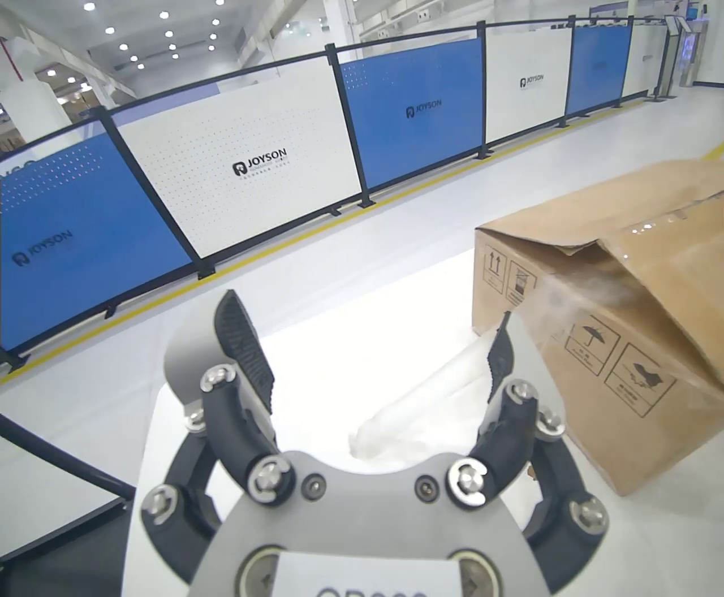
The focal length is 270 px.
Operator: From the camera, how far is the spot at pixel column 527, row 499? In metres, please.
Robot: approx. 0.230m
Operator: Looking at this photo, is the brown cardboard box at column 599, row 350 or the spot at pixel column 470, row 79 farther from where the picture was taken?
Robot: the spot at pixel column 470, row 79
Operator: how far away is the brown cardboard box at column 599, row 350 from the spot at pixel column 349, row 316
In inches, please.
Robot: approx. 13.5in
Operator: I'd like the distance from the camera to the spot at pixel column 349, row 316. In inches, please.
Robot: approx. 18.4in
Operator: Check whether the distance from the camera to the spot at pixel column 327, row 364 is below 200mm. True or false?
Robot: false
